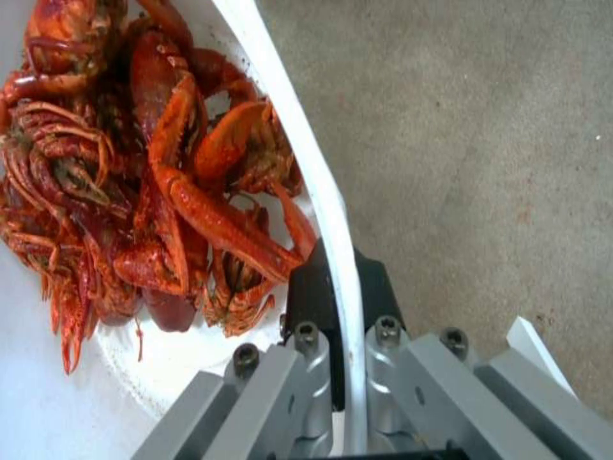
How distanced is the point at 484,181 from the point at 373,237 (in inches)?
9.50

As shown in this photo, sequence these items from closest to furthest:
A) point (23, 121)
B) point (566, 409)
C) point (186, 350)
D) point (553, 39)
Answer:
1. point (566, 409)
2. point (23, 121)
3. point (186, 350)
4. point (553, 39)

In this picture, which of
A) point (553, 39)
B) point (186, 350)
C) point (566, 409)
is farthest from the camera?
point (553, 39)

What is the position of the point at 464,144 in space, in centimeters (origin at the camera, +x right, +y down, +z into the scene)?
(32.5, -13.5, 63.0)

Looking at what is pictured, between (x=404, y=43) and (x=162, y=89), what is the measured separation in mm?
596

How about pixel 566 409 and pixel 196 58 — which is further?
pixel 196 58

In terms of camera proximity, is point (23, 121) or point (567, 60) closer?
point (23, 121)

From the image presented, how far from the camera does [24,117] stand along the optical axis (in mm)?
147

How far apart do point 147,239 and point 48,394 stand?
0.115 m

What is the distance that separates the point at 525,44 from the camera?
57.9 cm

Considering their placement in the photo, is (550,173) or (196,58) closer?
(196,58)

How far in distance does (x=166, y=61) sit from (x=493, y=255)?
0.689 meters

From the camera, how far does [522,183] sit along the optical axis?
0.623 metres

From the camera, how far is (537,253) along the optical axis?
2.079ft

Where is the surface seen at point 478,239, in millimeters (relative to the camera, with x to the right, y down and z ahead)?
(365, 13, 650)

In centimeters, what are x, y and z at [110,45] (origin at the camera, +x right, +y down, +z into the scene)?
(-9.7, -6.9, 15.1)

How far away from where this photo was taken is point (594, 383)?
0.641 meters

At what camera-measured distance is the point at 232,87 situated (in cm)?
16.0

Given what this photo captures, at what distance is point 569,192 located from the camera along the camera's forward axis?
0.616m

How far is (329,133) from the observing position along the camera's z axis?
687 mm

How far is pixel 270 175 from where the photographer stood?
159mm

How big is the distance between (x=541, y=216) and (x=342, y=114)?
43.8 centimetres

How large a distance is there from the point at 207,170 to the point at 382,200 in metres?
0.583
